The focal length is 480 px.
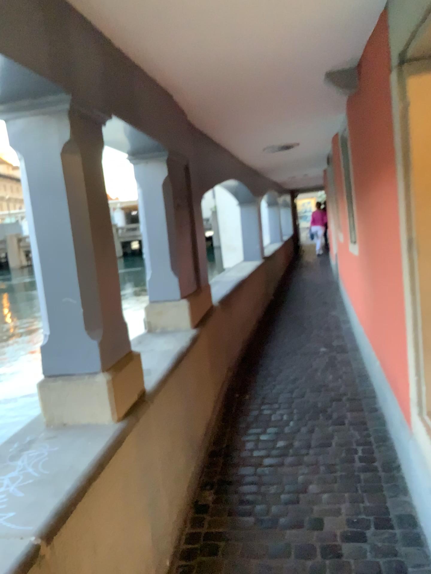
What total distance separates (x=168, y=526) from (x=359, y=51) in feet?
7.77

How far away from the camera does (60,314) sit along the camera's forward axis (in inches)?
67.9

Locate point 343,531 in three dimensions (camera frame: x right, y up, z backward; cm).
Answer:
(54, -106, -204)

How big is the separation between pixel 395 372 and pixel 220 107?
2019 mm

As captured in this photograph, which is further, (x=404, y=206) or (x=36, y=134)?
(x=404, y=206)

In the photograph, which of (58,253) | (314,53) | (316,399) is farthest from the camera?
(316,399)

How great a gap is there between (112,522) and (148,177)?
78.9 inches

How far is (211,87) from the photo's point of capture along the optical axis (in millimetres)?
2736

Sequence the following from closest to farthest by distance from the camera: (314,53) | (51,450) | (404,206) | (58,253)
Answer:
(51,450), (58,253), (404,206), (314,53)

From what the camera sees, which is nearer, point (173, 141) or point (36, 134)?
point (36, 134)

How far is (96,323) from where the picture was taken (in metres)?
1.74

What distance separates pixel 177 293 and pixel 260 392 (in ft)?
3.71

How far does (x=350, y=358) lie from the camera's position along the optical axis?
4262mm

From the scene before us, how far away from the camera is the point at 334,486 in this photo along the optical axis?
2.36 meters

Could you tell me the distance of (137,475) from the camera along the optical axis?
1.74 m

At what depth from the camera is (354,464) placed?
2541 mm

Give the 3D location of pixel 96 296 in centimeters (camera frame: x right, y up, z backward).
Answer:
(-42, -5, -174)

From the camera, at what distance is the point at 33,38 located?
134 centimetres

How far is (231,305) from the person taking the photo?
15.1 feet

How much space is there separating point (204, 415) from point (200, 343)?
1.47ft

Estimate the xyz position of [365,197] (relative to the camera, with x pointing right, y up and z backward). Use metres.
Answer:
(0.85, 0.47, -2.71)

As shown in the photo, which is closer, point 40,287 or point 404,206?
point 40,287

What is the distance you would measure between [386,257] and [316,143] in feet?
8.93
